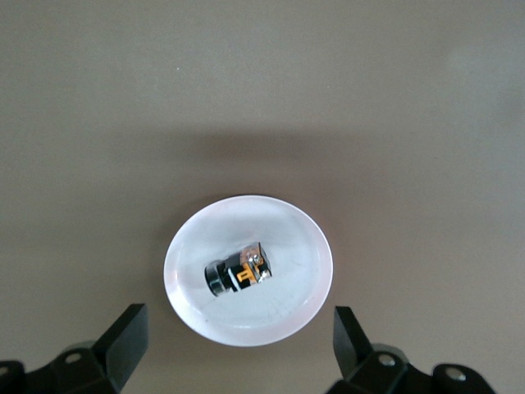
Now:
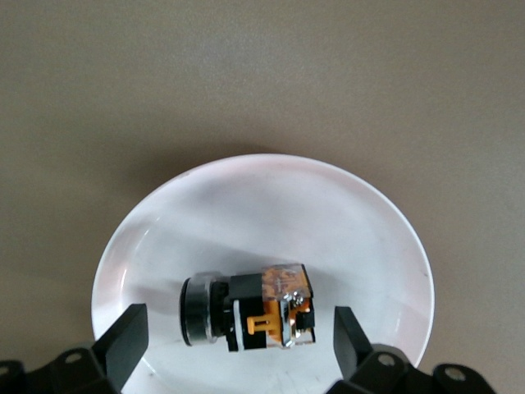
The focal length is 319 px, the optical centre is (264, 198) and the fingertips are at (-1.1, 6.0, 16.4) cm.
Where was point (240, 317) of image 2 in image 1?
[233, 275]
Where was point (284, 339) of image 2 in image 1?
[257, 278]
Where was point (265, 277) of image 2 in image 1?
[241, 254]
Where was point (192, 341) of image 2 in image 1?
[218, 294]
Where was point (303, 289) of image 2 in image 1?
[258, 254]
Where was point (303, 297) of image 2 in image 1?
[259, 258]
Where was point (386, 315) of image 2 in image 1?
[310, 253]
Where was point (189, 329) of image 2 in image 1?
[215, 290]
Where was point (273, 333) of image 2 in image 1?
[251, 278]
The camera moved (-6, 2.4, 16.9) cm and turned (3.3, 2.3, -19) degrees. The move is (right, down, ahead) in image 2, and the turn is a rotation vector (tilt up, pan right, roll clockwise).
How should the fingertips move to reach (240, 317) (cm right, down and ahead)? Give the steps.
Same point in image 1: (233, 275)
Lens distortion: small
With the camera's turn undone = (233, 275) rotated by (-3.3, -2.3, 19) degrees = (193, 278)
Shift in x = 193 - 240 = -47 px
Pixels from centre = 193 - 264 = -71 px
Depth = (focal length * move right - pixels from centre * move ahead) / shift = (319 * (-6) - (-71) * 16.9) / (-47) = (-1914 - (-1199.9)) / (-47) = -714.1 / (-47) = 15.2 cm
Right of the camera = (x - centre x) * depth / focal length = (240 - 264) * 15.2 / 319 = -1.1 cm
Down from the camera = (y - centre y) * depth / focal length = (317 - 198) * 15.2 / 319 = 5.7 cm
From the fingertips = (right, down, depth) - fingertips = (-1.1, 5.7, 15.2) - (-1.1, 6.0, 16.4) = (0.0, -0.3, -1.2) cm
If I closed now, would that point be between the fingertips? yes
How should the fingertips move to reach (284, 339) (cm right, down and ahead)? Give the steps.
Same point in image 1: (257, 278)
Lens distortion: small
With the camera's turn undone = (257, 278) rotated by (-3.3, -2.3, 19) degrees = (215, 289)
Shift in x = 215 - 284 = -69 px
Pixels from centre = 215 - 264 = -49 px
Depth = (focal length * move right - pixels from centre * move ahead) / shift = (319 * (-6) - (-49) * 16.9) / (-69) = (-1914 - (-828.1)) / (-69) = -1085.9 / (-69) = 15.7 cm
Right of the camera = (x - centre x) * depth / focal length = (284 - 264) * 15.7 / 319 = 1.0 cm
Down from the camera = (y - centre y) * depth / focal length = (339 - 198) * 15.7 / 319 = 6.9 cm
From the fingertips = (right, down, depth) - fingertips = (1.0, 6.9, 15.7) - (-1.1, 6.0, 16.4) = (2.1, 0.9, -0.7) cm
If I closed now, would that point be between the fingertips? maybe
